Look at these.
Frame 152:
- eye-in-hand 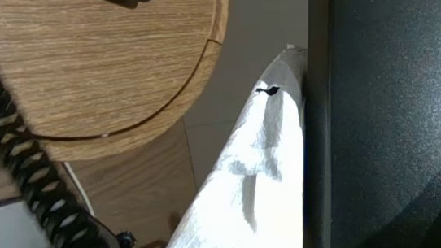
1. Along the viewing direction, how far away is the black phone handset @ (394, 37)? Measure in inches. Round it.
approx. 4 in
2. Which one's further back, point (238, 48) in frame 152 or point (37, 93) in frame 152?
point (238, 48) in frame 152
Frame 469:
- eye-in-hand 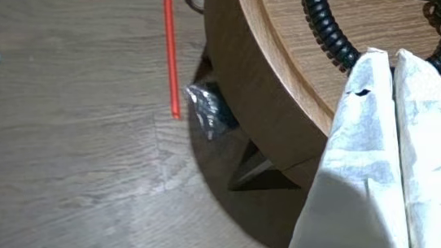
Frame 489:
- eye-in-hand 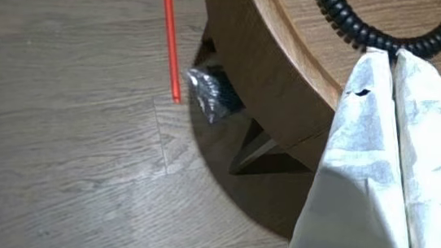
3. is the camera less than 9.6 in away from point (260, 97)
no
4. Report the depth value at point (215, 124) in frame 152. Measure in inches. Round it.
approx. 51 in
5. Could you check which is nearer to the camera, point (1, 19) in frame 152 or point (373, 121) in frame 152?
point (373, 121) in frame 152
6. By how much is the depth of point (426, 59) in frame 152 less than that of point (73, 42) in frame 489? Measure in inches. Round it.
33 in
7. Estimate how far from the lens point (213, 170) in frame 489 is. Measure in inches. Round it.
approx. 36 in
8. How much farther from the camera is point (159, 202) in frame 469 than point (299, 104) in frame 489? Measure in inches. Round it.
22 in
